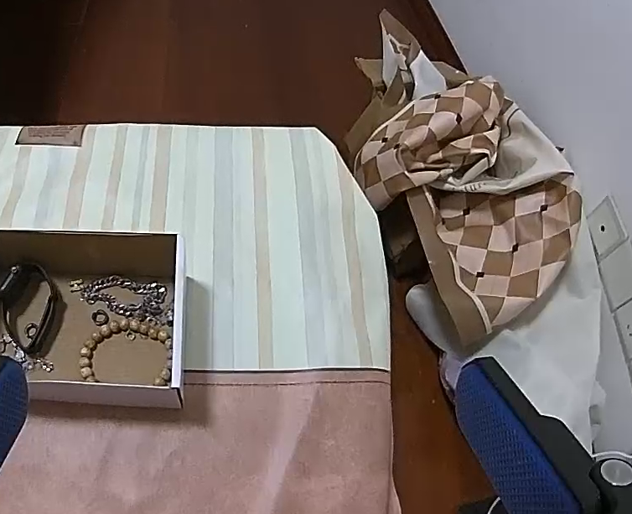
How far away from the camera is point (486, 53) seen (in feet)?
3.57

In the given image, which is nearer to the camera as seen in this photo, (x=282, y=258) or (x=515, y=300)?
(x=282, y=258)

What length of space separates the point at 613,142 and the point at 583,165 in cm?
8.6

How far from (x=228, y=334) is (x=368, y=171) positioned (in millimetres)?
478

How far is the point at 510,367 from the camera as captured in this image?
732 mm

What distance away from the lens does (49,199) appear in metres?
0.43

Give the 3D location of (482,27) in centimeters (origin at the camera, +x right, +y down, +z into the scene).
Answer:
(40.8, -52.5, 108.7)

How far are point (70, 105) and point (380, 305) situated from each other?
92.7 centimetres

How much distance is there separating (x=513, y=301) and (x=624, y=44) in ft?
1.46

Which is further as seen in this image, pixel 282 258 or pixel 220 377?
pixel 282 258

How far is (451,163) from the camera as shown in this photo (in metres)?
0.80

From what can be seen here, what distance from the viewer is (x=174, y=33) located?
3.969 feet

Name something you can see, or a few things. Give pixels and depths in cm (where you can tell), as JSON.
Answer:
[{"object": "silver chain", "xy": [126, 293]}, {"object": "tabletop", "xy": [159, 482], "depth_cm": 34.5}, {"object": "bead bracelet", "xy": [126, 353]}, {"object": "black watch", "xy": [30, 305], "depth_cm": 38.4}]

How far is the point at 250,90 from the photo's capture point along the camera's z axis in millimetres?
1150

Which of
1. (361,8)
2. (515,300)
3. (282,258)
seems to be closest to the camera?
(282,258)

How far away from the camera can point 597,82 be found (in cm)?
75.1

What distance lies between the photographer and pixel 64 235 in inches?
13.98

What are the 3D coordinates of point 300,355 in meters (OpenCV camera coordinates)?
(-0.011, 0.080, 0.413)
